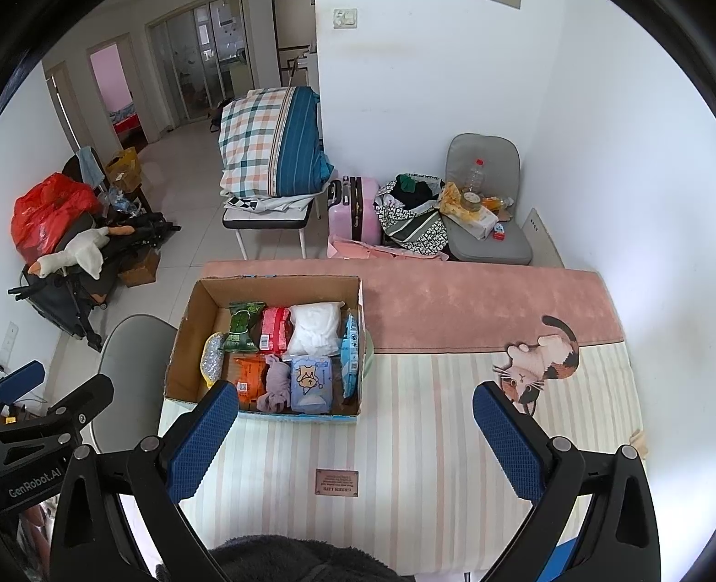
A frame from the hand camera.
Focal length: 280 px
Operator: what is distance between the spot near x=536, y=362 and pixel x=547, y=251
Robot: 690 millimetres
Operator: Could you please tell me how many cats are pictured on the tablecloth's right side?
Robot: There is one cat pictured there.
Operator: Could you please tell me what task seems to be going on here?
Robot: Packing or unpacking a box
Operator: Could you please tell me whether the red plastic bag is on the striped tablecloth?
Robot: No, the red plastic bag is off to the left, away from the tablecloth.
Operator: What depth would a depth sensor at the camera report for pixel x=140, y=337?
Robot: 476 millimetres
